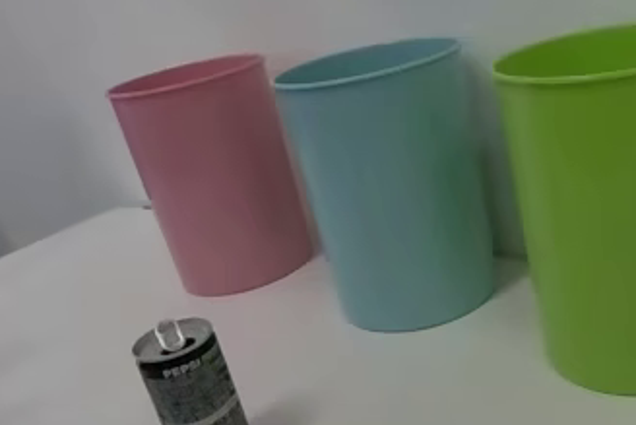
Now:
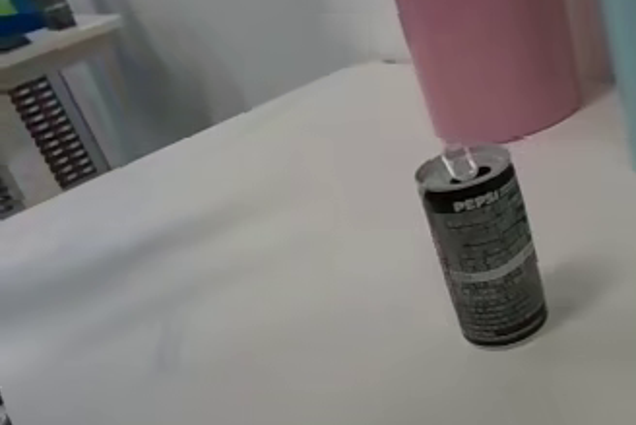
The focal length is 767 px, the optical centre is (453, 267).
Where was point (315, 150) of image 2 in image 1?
[68, 299]
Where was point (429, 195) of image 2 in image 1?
[143, 365]
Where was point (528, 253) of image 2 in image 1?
[232, 404]
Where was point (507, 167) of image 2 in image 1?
[209, 337]
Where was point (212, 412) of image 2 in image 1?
out of view
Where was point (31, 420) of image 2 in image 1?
out of view
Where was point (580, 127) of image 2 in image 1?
[308, 276]
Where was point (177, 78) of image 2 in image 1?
out of view
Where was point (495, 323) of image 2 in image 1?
out of view
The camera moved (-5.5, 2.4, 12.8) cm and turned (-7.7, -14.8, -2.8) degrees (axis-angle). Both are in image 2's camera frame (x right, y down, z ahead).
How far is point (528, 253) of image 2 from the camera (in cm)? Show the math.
In image 1: (232, 404)
Lens distortion: small
Corrected for the turn = (232, 404) rotated by (7.7, 14.8, 2.8) degrees = (434, 290)
Parallax in x = 434 - 528 = -94 px
Pixels from centre = 434 - 453 = -19 px
Depth = (focal length * move right - pixels from centre * move ahead) / parallax = (767 * (-5.5) - (-19) * 12.8) / (-94) = (-4218.5 - (-243.2)) / (-94) = -3975.3 / (-94) = 42.3 cm
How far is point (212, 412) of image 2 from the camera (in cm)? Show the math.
In image 1: out of view, so can't triangulate
Depth: about 44.9 cm
